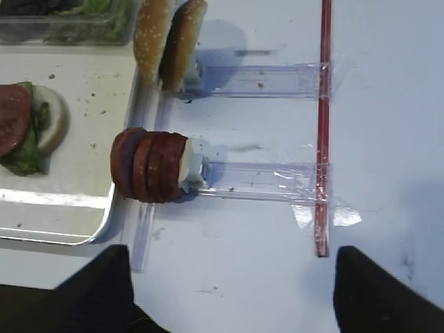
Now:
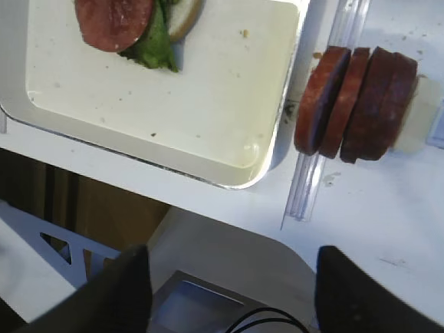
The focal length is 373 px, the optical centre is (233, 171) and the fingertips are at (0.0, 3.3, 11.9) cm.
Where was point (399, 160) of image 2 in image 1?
[200, 210]
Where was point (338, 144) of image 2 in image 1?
[142, 180]
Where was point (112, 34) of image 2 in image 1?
out of view
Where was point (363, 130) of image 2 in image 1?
[156, 169]
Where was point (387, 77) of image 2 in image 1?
[166, 139]
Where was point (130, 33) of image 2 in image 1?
[8, 145]
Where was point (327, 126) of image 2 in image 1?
[133, 167]
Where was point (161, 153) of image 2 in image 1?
[23, 235]
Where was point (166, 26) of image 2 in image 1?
[37, 142]
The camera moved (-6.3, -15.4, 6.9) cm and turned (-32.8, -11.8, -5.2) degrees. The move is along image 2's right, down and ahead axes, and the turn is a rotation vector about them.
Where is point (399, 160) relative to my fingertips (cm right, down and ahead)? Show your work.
Match in image 1: (200, 210)
Lens distortion: small
Corrected for the turn = (200, 210) rotated by (32.8, 11.8, 5.2) degrees = (287, -18)
Shift in y = -18 − 160 = -178 px
Pixels from centre = -18 − 171 = -189 px
Depth = (focal length × move down − pixels from centre × move ahead) / shift = (373 × (-15.4) − (-189) × 6.9) / (-178) = (-5744.2 − (-1304.1)) / (-178) = -4440.1 / (-178) = 24.9 cm
Right of the camera = (x − centre x) × depth / focal length = (399 − 233) × 24.9 / 373 = 11.1 cm
Down from the camera = (y − centre y) × depth / focal length = (160 − 171) × 24.9 / 373 = -0.7 cm
From the fingertips = (right, down, depth) − fingertips = (11.1, -0.7, 24.9) − (0.0, 3.3, 11.9) = (11.1, -4.0, 13.0) cm
Between the fingers? no
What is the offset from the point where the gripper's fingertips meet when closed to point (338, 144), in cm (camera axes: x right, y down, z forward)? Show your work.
Match in image 1: (142, 180)
Lens distortion: small
Corrected for the turn = (142, 180) rotated by (32.8, 11.8, 5.2) degrees = (224, -60)
Shift in y = -60 − 144 = -204 px
Pixels from centre = -60 − 171 = -231 px
Depth = (focal length × move down − pixels from centre × move ahead) / shift = (373 × (-15.4) − (-231) × 6.9) / (-204) = (-5744.2 − (-1593.9)) / (-204) = -4150.3 / (-204) = 20.3 cm
Right of the camera = (x − centre x) × depth / focal length = (338 − 233) × 20.3 / 373 = 5.7 cm
Down from the camera = (y − centre y) × depth / focal length = (144 − 171) × 20.3 / 373 = -1.5 cm
From the fingertips = (right, down, depth) − fingertips = (5.7, -1.5, 20.3) − (0.0, 3.3, 11.9) = (5.7, -4.8, 8.4) cm
Between the fingers? no
